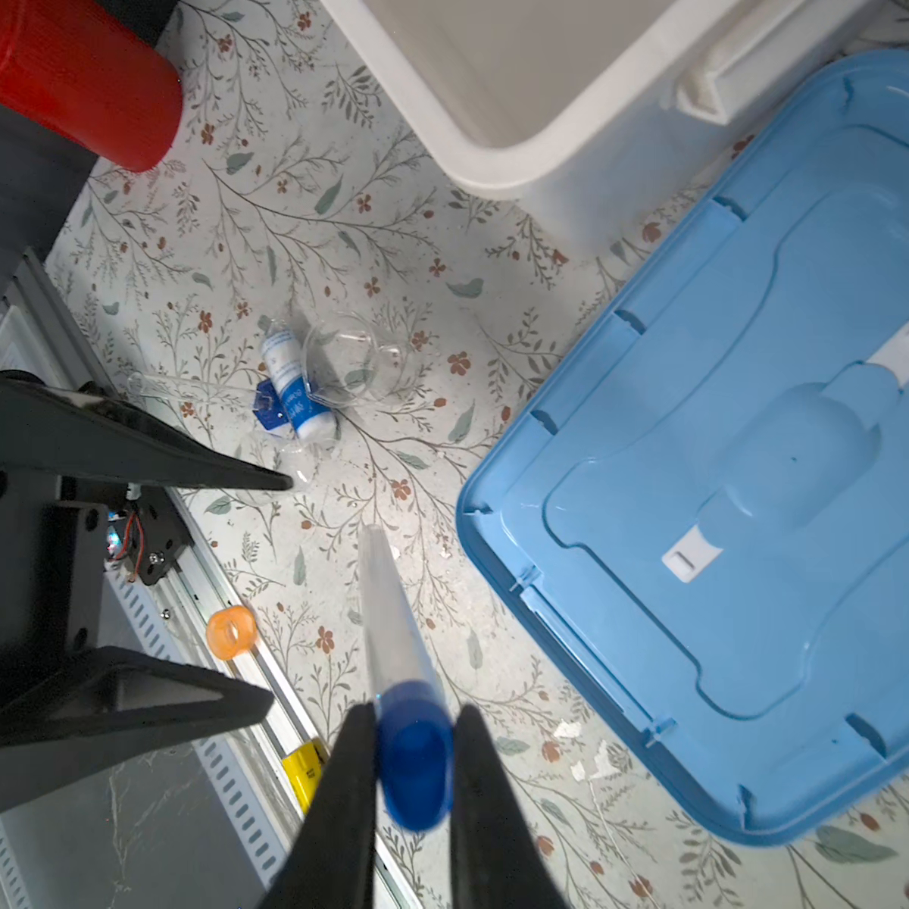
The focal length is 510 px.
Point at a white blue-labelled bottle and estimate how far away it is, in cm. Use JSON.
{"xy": [313, 421], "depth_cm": 38.1}
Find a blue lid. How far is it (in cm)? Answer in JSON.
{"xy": [854, 418], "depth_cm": 25.8}
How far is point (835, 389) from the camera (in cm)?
26.1
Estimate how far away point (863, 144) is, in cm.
25.9
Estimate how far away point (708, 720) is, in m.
0.284
